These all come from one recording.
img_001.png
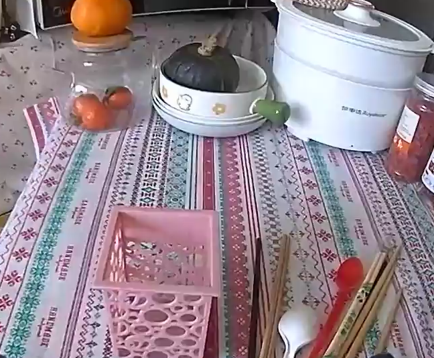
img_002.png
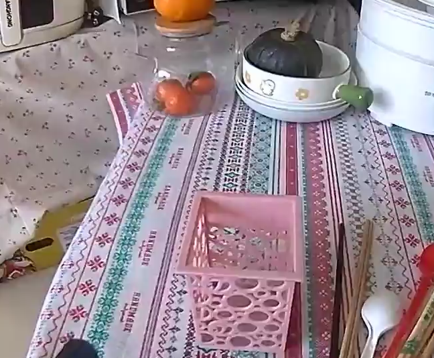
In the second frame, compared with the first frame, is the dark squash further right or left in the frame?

right

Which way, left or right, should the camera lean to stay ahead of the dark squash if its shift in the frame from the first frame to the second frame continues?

right

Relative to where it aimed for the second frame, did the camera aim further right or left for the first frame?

right

